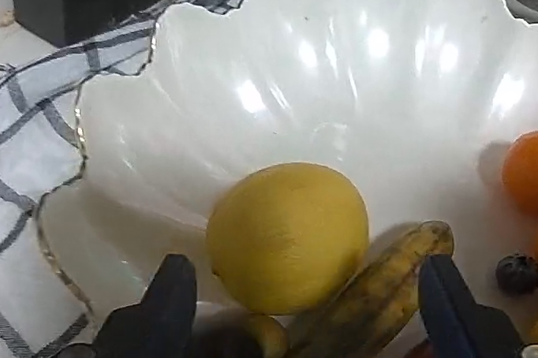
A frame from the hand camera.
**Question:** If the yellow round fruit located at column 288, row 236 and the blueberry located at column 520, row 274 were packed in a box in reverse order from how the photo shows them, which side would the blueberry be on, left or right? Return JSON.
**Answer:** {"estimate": "left"}

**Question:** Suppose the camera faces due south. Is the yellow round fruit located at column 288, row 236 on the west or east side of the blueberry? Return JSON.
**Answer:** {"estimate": "east"}

